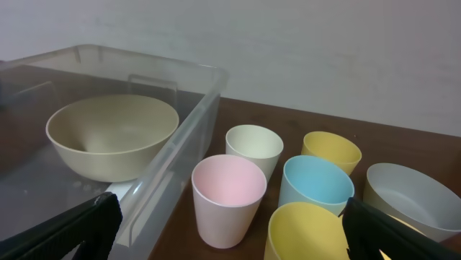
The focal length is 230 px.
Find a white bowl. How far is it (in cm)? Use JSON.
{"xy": [109, 131], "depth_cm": 37.8}
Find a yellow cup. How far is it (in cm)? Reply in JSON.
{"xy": [325, 145], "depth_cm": 35.1}
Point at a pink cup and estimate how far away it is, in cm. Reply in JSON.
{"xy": [229, 184], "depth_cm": 28.4}
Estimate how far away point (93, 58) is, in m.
0.410
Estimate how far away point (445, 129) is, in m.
0.584
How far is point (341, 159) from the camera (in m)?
0.344
